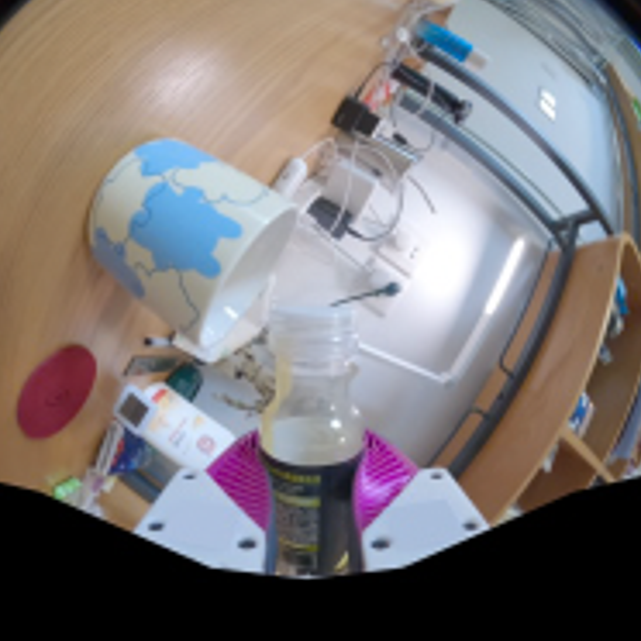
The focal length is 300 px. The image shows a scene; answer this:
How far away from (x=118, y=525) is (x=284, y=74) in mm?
544

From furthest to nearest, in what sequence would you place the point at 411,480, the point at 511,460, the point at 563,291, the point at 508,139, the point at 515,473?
1. the point at 508,139
2. the point at 563,291
3. the point at 511,460
4. the point at 515,473
5. the point at 411,480

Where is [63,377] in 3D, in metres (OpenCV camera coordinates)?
(-0.171, 0.042, 0.143)

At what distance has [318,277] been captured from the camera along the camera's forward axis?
0.55 meters

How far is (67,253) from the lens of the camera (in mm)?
104

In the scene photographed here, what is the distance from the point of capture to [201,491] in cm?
8.3

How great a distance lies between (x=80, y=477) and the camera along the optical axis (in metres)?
0.23

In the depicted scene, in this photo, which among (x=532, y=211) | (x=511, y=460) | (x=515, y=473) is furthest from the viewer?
(x=532, y=211)

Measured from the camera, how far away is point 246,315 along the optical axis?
1.104 ft

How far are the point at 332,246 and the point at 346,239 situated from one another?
3.0 centimetres

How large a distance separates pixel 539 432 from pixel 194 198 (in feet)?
1.71

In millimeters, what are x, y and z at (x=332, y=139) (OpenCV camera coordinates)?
(20, -264, 385)

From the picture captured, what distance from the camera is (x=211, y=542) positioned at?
5.9cm

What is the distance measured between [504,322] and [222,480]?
2.155 feet

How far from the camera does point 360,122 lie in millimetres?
332

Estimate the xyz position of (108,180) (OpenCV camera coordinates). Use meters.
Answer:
(-0.092, -0.060, 0.096)

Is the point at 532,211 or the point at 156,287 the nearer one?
the point at 156,287

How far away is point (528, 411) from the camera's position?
0.40 meters

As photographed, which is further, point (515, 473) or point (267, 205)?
point (515, 473)

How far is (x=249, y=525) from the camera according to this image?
6.9cm

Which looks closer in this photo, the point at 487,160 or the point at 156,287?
the point at 156,287

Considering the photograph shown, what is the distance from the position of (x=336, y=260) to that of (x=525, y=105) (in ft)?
1.71

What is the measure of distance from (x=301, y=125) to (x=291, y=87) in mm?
79
